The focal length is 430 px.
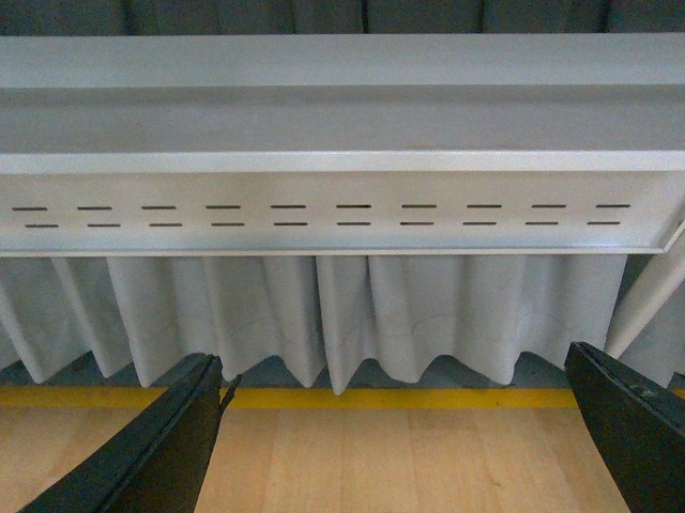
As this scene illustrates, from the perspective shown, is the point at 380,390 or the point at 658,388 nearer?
the point at 658,388

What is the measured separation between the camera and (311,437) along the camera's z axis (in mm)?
765

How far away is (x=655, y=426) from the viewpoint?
7.3 cm

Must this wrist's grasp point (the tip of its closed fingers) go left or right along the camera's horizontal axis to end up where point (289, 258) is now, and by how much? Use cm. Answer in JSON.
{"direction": "left", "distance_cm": 9.1}

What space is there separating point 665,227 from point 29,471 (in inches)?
41.08

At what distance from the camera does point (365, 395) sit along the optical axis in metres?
0.84

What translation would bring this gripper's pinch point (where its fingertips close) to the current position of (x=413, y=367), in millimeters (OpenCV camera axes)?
(109, 154, 612)

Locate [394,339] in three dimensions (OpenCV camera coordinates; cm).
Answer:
(8.5, 13.0, 70.9)

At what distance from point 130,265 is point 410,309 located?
0.47 meters

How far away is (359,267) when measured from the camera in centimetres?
69.6

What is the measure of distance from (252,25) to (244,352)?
520mm

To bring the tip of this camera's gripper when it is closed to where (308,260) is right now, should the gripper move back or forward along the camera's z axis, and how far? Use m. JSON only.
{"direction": "forward", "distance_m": 0.581}

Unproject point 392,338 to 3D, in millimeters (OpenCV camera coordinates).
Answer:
(81, 128, 711)

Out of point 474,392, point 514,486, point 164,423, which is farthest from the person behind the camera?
point 474,392

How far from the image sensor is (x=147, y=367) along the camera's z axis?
734mm

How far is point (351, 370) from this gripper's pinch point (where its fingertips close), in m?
0.66

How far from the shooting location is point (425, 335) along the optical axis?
71.9 cm

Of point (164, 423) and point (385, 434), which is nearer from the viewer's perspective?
point (164, 423)

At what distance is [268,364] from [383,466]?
11.47 inches

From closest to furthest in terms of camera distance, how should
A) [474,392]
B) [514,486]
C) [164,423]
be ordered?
[164,423]
[514,486]
[474,392]

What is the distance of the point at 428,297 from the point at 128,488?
2.331 feet

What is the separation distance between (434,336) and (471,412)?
8.07 inches

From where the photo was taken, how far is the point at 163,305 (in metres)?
0.73

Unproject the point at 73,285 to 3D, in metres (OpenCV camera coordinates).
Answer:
(-0.459, 0.041, 0.717)

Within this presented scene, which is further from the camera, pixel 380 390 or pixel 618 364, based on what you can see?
pixel 380 390

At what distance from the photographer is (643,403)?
0.247ft

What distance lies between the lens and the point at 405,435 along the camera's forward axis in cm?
76.7
